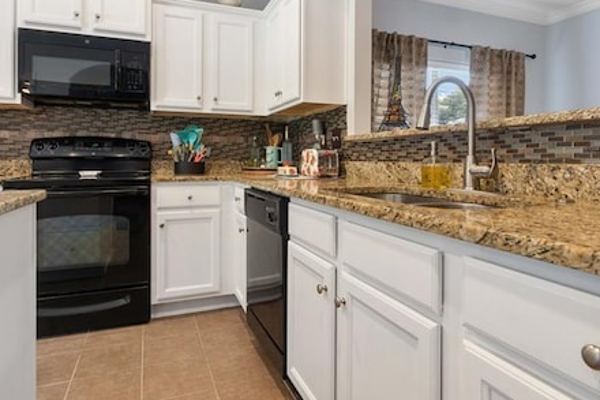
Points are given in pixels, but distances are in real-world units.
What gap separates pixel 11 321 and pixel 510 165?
1.63 meters

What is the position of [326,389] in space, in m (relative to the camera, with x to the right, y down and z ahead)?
(0.08, 0.61, 1.25)

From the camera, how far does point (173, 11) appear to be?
96.6 inches

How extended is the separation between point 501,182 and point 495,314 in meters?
0.83

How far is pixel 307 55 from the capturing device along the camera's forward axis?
2141 mm

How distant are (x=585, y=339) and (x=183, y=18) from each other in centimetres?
276

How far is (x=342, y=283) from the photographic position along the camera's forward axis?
3.72 feet

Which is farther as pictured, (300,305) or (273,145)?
(273,145)

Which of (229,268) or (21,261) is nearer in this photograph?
(21,261)

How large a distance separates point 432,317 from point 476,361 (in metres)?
0.12

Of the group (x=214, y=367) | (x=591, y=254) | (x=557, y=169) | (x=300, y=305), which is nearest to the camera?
(x=591, y=254)

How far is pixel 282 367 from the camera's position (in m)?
1.61

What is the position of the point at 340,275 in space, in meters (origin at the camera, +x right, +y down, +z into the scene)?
(0.12, 0.22, 1.15)

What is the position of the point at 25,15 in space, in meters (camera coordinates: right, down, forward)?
(-1.67, -1.12, 2.09)

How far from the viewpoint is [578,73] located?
4023mm

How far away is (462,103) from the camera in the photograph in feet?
12.6

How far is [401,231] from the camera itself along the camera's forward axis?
2.85 ft

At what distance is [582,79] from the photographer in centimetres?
400

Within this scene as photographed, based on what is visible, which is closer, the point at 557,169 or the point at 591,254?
the point at 591,254

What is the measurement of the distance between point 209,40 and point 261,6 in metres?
0.78

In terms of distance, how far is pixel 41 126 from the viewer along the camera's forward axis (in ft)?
8.29

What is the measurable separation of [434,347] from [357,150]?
1559 mm

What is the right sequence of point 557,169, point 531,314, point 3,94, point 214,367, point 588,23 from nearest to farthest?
point 531,314
point 557,169
point 214,367
point 3,94
point 588,23
